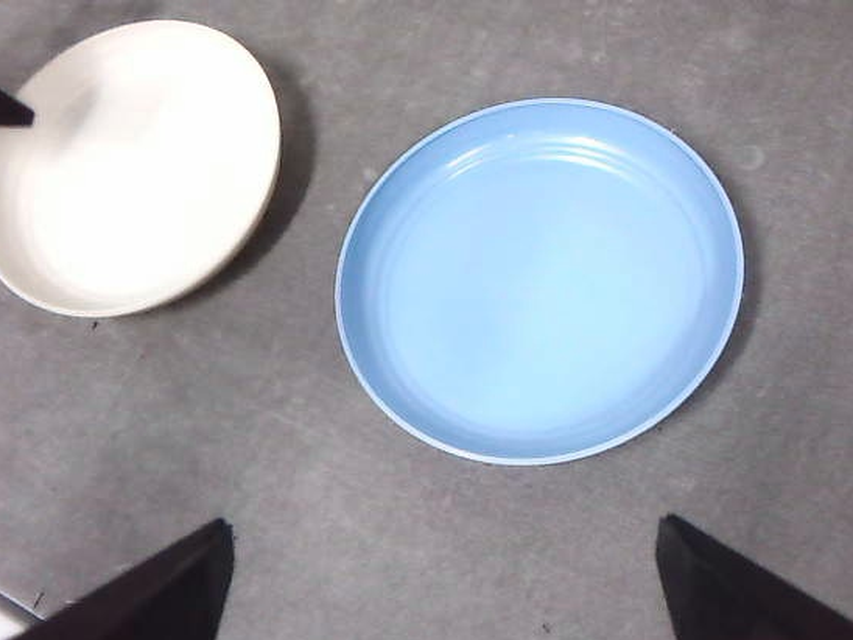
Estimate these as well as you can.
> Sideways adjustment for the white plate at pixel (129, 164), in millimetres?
201 millimetres left
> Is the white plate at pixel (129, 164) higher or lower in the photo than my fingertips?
higher
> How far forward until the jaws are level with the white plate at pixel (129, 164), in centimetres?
36.3 centimetres
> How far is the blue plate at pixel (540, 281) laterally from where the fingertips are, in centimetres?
5.0 centimetres right
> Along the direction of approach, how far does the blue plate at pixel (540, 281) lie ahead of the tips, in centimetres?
25.8 centimetres
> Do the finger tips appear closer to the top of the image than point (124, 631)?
yes
